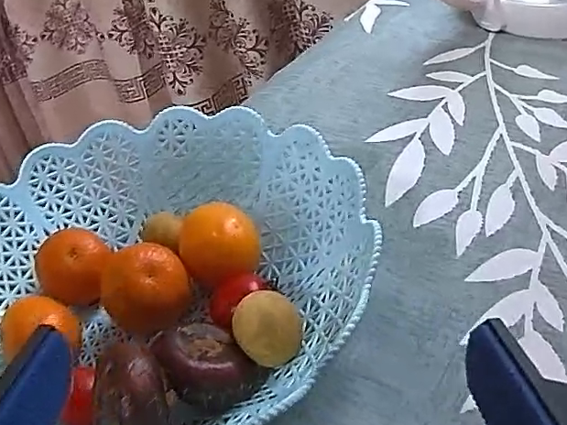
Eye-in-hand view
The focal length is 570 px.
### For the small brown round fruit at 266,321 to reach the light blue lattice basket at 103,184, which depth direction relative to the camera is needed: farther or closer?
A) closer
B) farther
B)

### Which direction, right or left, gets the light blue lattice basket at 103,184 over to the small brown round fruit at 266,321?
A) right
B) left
A)

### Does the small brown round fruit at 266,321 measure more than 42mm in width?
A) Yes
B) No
B)

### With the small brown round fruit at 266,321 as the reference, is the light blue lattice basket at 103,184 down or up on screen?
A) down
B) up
B)

